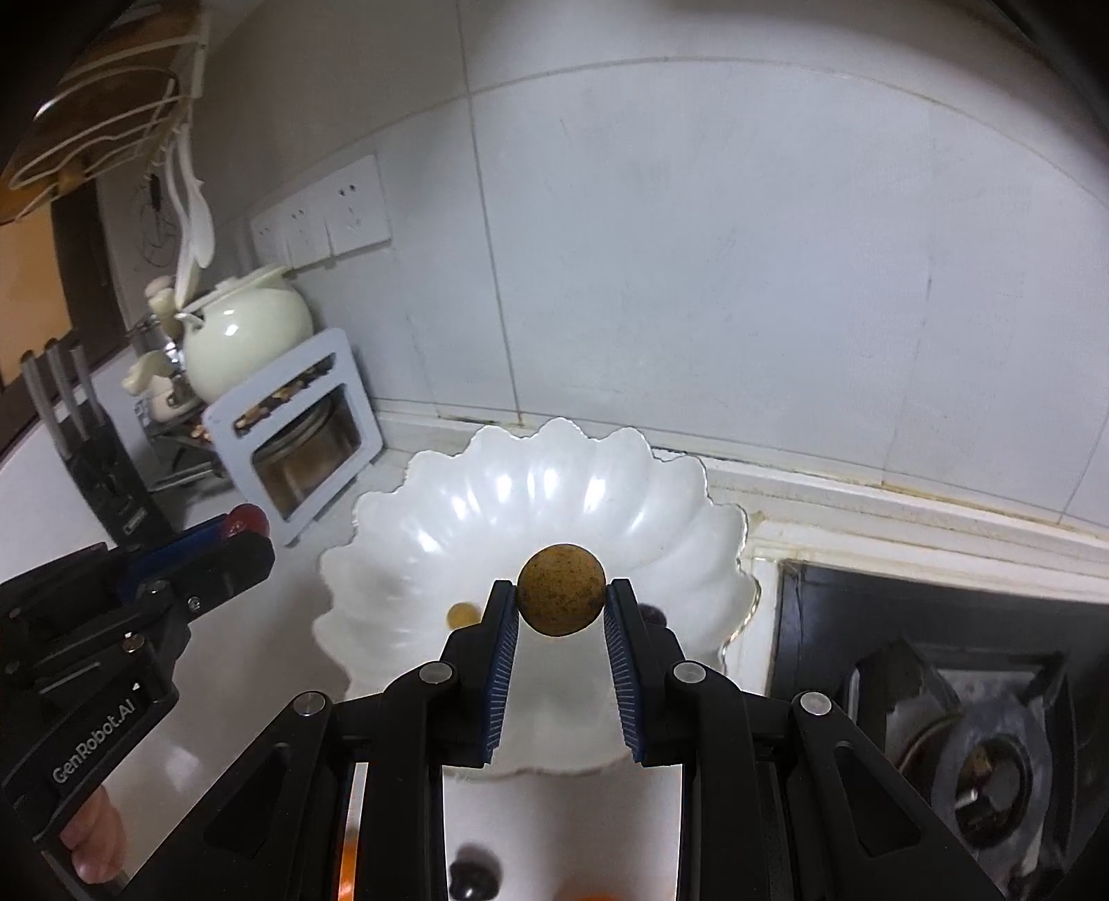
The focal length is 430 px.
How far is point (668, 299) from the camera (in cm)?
28.4
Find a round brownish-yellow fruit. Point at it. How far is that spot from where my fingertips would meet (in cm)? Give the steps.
Where the fingertips would meet: pixel (564, 594), depth: about 12.9 cm
Round brownish-yellow fruit: pixel (561, 589), depth: about 11.3 cm
Ahead = object depth - fingertip depth = 11.3 - 12.9 = -1.6 cm
Right of the fingertips: about -0.1 cm
Down from the fingertips: about -0.6 cm
Straight-line distance = sqrt(ahead^2 + right^2 + down^2) = sqrt((-1.6)^2 + (-0.1)^2 + (-0.6)^2) = 1.7 cm
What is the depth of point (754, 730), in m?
0.06
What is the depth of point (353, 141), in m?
0.27
